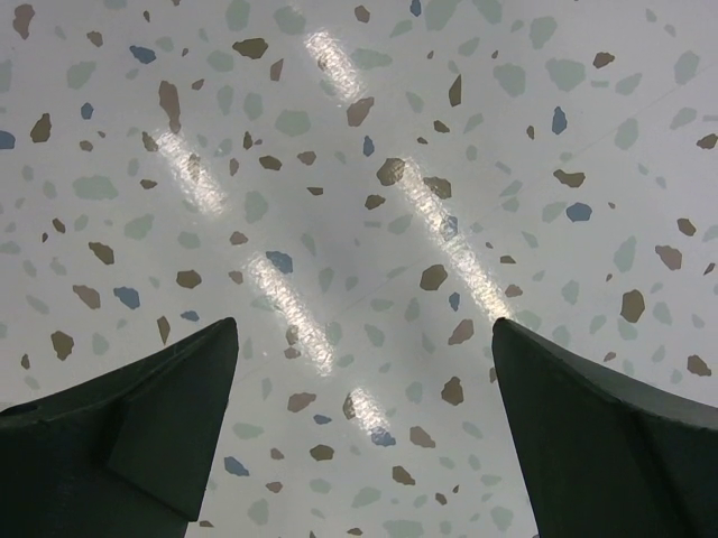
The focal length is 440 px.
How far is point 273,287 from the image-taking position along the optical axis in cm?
28.2

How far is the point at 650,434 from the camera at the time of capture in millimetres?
67

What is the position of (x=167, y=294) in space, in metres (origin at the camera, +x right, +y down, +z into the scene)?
(-0.129, 0.012, 0.283)

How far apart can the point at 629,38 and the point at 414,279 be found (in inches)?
7.53

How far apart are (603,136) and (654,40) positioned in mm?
61

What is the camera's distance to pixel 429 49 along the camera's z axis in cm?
26.0

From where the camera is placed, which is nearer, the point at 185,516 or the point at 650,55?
the point at 185,516

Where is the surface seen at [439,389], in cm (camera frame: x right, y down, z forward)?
(4.7, 7.5, 29.1)

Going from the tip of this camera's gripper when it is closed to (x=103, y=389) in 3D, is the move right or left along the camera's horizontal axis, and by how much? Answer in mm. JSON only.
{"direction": "left", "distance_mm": 51}

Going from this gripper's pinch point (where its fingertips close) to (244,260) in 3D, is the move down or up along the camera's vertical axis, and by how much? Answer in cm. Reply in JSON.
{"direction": "up", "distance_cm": 2.8}

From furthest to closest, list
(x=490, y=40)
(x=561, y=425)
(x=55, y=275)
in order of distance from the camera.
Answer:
(x=55, y=275) > (x=490, y=40) > (x=561, y=425)

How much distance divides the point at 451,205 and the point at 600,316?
12.1cm

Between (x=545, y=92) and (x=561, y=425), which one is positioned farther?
(x=545, y=92)

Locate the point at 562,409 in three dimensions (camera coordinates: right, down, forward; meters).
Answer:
(0.043, 0.030, 0.097)

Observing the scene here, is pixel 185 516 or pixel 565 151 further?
pixel 565 151

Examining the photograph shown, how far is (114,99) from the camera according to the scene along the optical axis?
10.46 inches

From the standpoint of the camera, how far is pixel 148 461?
0.090m

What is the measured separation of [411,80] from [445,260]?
0.111 m

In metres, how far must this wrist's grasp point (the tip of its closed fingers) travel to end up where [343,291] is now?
0.133

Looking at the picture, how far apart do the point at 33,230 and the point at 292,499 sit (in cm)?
24.6

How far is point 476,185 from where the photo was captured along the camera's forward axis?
0.889 feet

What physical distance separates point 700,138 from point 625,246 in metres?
0.077

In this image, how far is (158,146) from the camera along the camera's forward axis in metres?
0.270

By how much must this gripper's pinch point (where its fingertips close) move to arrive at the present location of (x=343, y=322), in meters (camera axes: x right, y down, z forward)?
(-0.014, 0.012, 0.135)

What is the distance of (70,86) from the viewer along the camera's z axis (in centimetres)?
26.5

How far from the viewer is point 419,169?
0.270 meters

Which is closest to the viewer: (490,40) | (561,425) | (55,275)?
(561,425)
